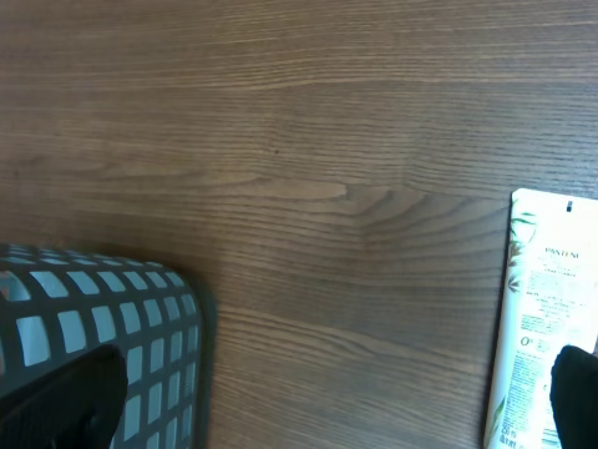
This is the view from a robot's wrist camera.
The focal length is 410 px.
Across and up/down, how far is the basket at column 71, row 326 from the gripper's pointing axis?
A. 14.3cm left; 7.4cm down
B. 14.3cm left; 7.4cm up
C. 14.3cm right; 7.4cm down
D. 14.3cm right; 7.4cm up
A
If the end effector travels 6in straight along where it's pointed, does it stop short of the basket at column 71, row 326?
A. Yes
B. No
B
